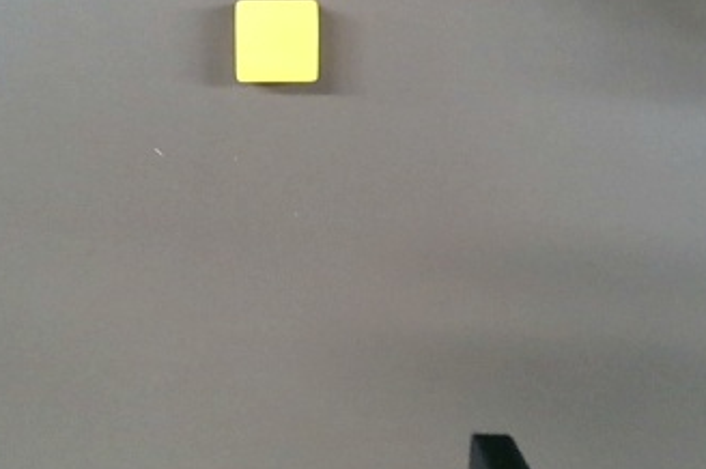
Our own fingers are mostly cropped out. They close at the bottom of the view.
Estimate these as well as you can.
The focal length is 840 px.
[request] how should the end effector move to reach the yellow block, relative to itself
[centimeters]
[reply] 0.6 cm to the right, then 9.4 cm up, then 35.3 cm forward.
